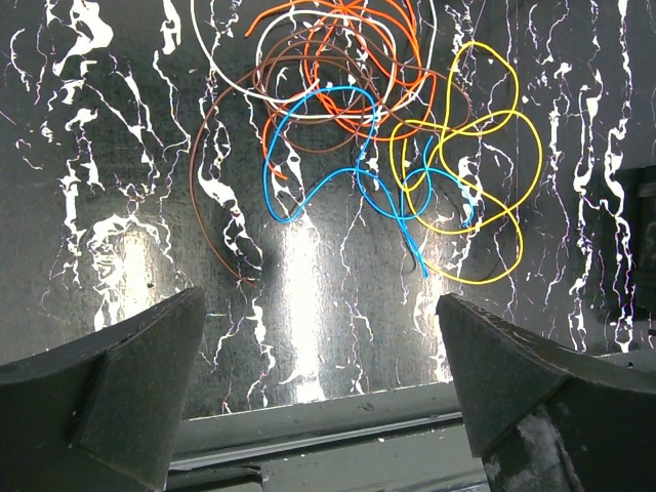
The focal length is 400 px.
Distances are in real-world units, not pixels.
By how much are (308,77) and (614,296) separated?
0.377 metres

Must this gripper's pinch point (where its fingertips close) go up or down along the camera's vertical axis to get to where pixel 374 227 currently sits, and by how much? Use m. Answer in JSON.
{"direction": "up", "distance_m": 0.038}

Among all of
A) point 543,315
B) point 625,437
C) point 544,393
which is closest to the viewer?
point 625,437

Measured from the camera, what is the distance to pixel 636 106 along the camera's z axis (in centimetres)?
40.5

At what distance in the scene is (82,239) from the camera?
0.919 feet

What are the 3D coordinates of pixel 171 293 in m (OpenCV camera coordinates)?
(-0.118, 0.033, 0.298)

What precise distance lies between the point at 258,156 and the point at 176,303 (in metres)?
0.208

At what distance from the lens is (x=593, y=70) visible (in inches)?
15.32

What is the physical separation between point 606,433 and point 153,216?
29.1 centimetres

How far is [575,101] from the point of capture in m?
0.385

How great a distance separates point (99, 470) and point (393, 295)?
28.5cm

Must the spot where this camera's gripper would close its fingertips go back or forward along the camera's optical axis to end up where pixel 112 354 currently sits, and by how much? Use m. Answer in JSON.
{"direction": "back", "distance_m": 0.067}

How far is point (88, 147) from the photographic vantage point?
27.8 centimetres

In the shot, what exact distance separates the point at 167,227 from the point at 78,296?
78mm

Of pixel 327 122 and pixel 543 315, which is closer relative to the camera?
pixel 327 122

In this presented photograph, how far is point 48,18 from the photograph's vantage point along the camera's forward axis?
0.267 metres

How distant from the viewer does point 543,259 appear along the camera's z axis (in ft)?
1.263

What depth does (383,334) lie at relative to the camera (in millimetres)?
345

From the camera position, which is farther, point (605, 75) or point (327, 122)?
point (605, 75)

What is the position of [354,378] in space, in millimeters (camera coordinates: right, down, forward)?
(21, 110, 340)

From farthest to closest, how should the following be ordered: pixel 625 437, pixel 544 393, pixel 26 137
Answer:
1. pixel 26 137
2. pixel 544 393
3. pixel 625 437

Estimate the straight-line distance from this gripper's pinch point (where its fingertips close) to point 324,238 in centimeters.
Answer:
17.9

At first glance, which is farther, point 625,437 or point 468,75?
point 468,75

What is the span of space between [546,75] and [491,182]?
11.9 centimetres

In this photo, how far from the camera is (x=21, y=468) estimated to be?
0.061 metres

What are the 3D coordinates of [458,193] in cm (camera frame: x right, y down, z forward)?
(11.5, -5.1, 35.6)

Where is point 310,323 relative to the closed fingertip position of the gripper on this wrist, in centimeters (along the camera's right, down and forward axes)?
(-1.4, 4.1, 17.8)
